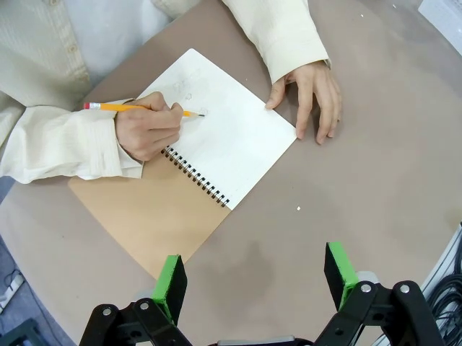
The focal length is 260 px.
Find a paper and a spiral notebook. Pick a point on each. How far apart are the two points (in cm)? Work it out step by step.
Paper: pixel (232, 145), depth ≈ 34.4 cm
Spiral notebook: pixel (161, 214), depth ≈ 33.4 cm
Offset across the image ≈ 13.0 cm
Depth offset = 34.4 − 33.4 = 1.0 cm
Distance = √(offset across the image² + depth offset²) = √(13.0² + 1.0²) = 13.0 cm
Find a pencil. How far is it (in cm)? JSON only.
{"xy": [110, 104], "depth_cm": 27.4}
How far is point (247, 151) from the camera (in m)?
0.342
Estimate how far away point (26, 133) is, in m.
0.276
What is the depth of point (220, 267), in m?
0.324
